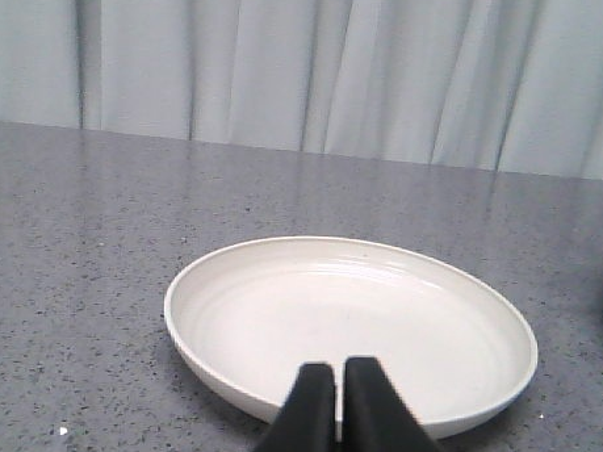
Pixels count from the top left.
- Please say if the white plate at pixel (258, 309) is on the left or right of the tool.
= left
- Distance of the white plate at pixel (258, 309) from the lens (centimeters)? Digits only.
= 37.9
